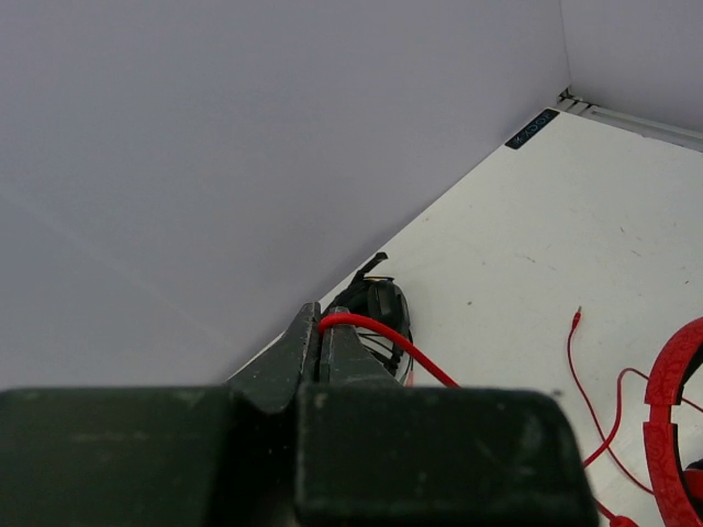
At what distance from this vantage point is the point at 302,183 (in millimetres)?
679

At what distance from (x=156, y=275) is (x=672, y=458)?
628 mm

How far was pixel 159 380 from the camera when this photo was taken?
29.50 inches

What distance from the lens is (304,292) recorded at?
2.627 ft

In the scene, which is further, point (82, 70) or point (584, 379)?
point (584, 379)

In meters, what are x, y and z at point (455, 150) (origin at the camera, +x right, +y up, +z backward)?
(0.204, 0.212, -0.782)

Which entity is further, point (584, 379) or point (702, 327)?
point (584, 379)

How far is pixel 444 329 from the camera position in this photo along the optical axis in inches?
25.66

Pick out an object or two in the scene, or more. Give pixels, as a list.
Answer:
- cable (403,343)

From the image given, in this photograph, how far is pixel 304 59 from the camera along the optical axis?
1.912 feet

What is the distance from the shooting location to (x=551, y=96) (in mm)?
820

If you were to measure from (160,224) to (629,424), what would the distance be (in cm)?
63.6

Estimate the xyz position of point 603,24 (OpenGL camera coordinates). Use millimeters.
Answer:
(419, 391, -686)

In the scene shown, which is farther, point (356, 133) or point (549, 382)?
point (356, 133)

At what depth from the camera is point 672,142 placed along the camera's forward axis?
65.3 centimetres

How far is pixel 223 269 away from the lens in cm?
69.4

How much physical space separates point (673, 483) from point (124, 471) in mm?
365

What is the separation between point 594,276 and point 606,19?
42.1cm
